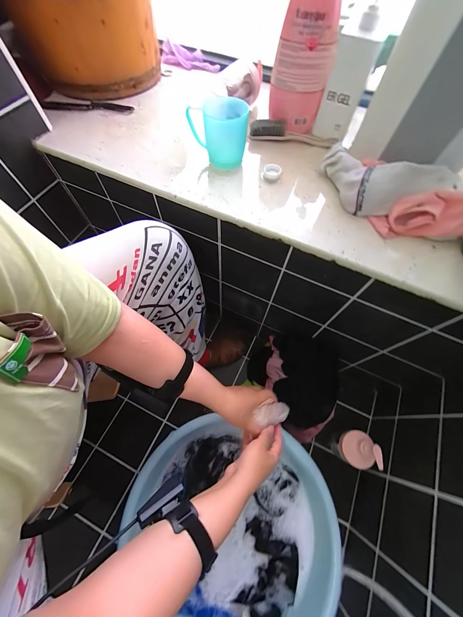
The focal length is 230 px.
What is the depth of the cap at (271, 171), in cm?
47.3
